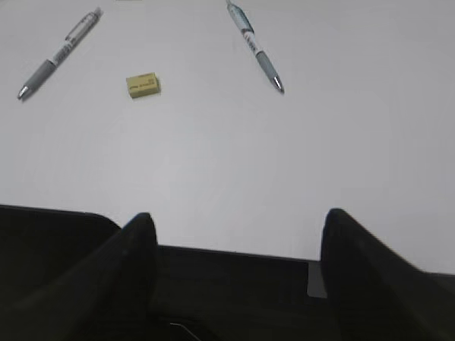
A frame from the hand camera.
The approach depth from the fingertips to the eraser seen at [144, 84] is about 30.8 centimetres.
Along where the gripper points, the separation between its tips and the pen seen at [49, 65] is 33.7 centimetres.
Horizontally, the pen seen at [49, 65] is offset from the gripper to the left.
